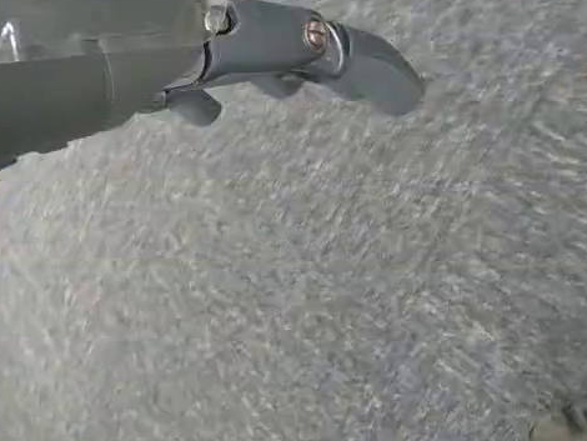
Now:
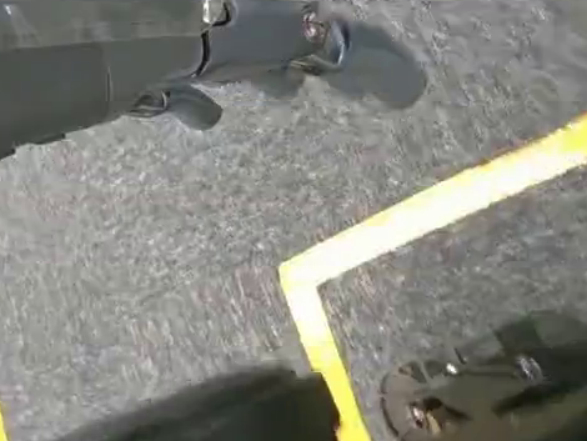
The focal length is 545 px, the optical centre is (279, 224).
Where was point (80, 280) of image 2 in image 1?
[131, 355]
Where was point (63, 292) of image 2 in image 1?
[114, 369]
